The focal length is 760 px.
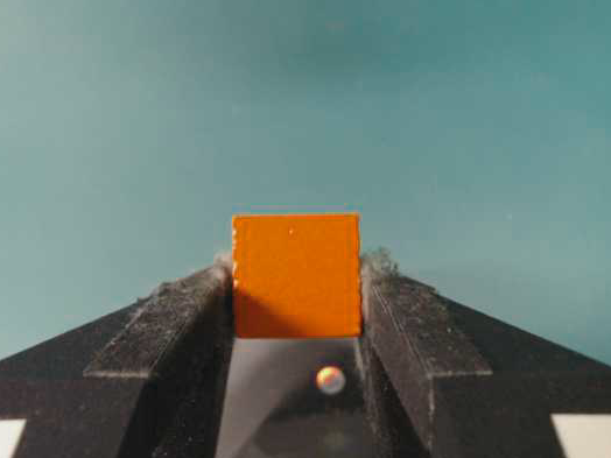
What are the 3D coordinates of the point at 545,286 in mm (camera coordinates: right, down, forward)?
(102, 24, 322)

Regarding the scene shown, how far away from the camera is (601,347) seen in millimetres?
322

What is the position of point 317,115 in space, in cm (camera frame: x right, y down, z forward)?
(0.5, -4.8, 32.4)

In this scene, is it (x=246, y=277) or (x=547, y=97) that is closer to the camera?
(x=246, y=277)

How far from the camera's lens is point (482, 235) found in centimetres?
32.3

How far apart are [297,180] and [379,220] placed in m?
0.039

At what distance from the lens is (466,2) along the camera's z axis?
0.323 meters

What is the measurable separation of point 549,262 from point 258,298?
20.5 cm

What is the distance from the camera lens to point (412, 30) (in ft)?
1.061

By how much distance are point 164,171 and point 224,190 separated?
0.027 metres

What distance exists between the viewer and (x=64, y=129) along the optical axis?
32.5 cm

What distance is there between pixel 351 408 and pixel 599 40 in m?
0.186

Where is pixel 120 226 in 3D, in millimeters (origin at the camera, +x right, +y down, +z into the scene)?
(-79, -1, 324)

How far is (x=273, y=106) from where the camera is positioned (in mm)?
324

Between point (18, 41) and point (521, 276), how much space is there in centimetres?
23.7

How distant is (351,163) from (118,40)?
4.42 inches

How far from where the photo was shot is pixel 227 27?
324 mm

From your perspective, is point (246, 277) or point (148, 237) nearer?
point (246, 277)

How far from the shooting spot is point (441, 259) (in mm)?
323

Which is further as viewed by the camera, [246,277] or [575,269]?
[575,269]

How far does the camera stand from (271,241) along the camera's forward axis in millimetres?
153
